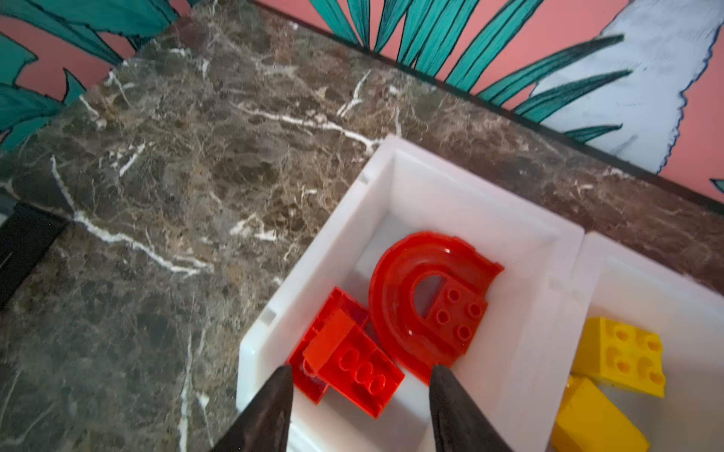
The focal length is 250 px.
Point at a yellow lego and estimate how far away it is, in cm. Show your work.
Pixel: (619, 350)
Opposite edges: (616, 386), (633, 326)
Span in pixels = sqrt((633 - 616)^2 + (386 - 326)^2) = 62 px
Actual span: about 3.4 cm
Depth = focal length * actual span / span in pixels = 250 * 3.4 / 62 = 13.7 cm
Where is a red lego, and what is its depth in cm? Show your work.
Pixel: (343, 355)
Opposite edges: (318, 333), (393, 394)
Span in pixels = sqrt((393 - 318)^2 + (394 - 333)^2) = 97 px
Actual span: about 5.1 cm
Depth = focal length * actual span / span in pixels = 250 * 5.1 / 97 = 13.1 cm
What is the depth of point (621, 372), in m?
0.140
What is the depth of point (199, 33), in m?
0.334
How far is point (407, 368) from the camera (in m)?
0.163
